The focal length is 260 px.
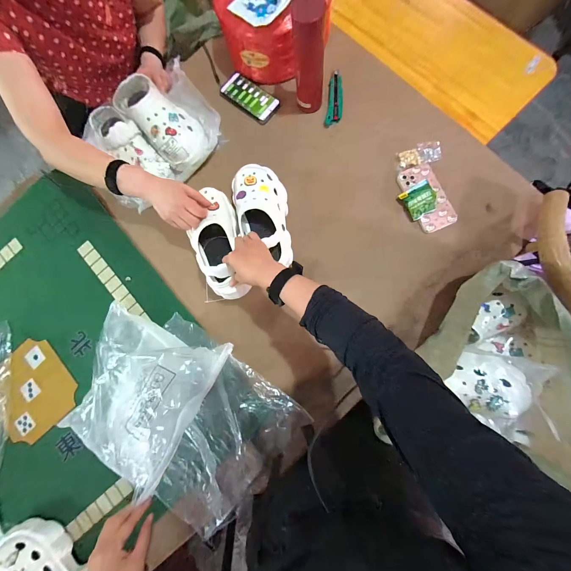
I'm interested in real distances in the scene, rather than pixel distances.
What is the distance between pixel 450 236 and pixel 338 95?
433mm

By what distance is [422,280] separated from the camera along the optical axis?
59.2cm

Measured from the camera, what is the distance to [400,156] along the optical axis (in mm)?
617

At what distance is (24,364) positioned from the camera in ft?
2.082

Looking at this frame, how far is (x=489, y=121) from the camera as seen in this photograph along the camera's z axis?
0.612 metres

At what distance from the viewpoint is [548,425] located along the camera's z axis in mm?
516

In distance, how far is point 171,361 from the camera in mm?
499

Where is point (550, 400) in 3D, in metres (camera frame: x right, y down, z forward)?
(0.586, 0.254, 0.572)

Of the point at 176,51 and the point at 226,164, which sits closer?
the point at 226,164

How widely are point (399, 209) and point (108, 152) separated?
0.687m

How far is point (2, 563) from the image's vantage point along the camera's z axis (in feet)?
1.686

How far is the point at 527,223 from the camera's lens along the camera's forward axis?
1.899 ft

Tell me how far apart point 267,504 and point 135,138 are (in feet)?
2.861

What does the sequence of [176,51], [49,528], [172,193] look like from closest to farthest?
[172,193] < [49,528] < [176,51]

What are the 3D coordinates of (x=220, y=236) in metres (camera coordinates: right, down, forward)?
(-0.135, -0.102, 0.541)

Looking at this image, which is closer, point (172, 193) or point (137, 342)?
point (172, 193)

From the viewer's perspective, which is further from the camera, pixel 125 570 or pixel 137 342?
pixel 137 342

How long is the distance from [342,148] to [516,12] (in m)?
1.215

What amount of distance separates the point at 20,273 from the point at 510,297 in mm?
1185

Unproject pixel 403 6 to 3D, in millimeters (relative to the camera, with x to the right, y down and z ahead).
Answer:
(309, -730, 677)

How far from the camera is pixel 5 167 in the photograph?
1.456 metres

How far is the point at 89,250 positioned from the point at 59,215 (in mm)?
129

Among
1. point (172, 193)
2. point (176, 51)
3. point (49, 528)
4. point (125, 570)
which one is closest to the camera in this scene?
point (125, 570)
